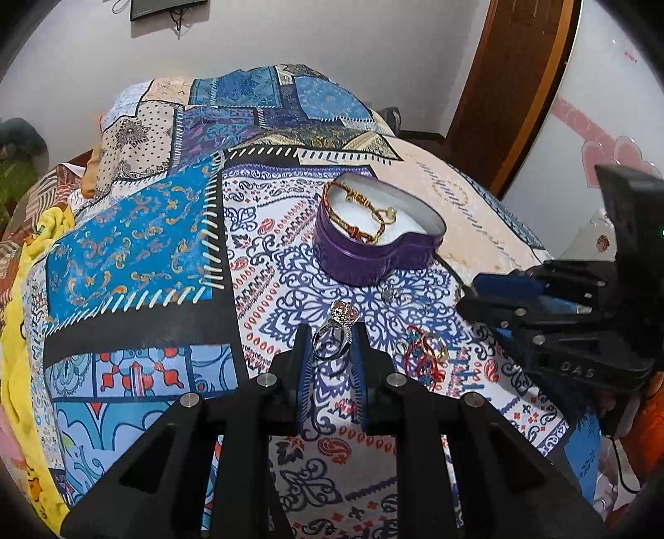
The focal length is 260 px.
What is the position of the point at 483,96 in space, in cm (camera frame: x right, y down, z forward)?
(114.4, -129.9, 135.8)

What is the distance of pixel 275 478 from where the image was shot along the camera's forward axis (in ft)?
0.301

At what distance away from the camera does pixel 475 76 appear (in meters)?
1.337

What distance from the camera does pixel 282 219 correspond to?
202 millimetres

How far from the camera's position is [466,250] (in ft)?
0.730

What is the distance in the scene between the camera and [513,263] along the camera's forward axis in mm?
218

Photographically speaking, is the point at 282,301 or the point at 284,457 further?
the point at 282,301

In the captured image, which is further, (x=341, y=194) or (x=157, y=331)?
(x=341, y=194)

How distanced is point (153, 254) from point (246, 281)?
8.3 centimetres

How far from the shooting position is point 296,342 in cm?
10.5

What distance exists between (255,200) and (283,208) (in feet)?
0.103

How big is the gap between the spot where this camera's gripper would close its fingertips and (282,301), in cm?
4.7

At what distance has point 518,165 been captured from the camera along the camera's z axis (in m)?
0.903

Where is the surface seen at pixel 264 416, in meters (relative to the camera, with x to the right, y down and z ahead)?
(-0.021, 0.046, 0.067)

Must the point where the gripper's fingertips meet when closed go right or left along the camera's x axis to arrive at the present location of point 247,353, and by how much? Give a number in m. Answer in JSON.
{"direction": "left", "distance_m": 0.049}

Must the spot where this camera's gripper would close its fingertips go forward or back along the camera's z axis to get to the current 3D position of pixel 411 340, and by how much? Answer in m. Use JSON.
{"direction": "forward", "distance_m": 0.020}

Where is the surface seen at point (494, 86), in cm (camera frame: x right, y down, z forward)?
(118.5, -131.9, 122.2)

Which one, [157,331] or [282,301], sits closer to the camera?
[157,331]

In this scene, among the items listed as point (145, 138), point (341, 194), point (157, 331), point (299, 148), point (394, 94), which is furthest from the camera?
point (394, 94)

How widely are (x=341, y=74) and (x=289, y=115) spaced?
3.642 feet

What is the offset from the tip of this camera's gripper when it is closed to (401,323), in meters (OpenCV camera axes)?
(0.045, 0.002, 0.029)

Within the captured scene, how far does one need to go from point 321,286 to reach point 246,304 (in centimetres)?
5.1

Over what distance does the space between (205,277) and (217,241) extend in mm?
36

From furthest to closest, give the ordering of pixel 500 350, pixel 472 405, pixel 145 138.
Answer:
1. pixel 145 138
2. pixel 500 350
3. pixel 472 405

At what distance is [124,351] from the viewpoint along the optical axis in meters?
0.106

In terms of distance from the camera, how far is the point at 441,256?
0.685 ft

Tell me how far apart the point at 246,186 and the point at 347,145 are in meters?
0.157
